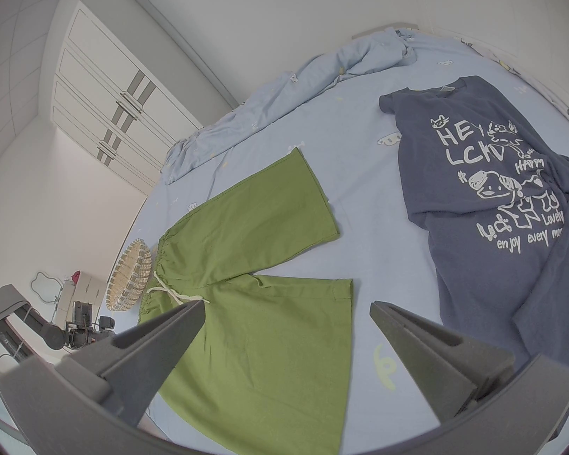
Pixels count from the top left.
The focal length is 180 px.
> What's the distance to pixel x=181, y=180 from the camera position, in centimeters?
82.3 centimetres.
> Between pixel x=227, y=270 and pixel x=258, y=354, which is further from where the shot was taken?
Pixel x=227, y=270.
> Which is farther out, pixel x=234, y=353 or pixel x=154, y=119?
Pixel x=154, y=119.
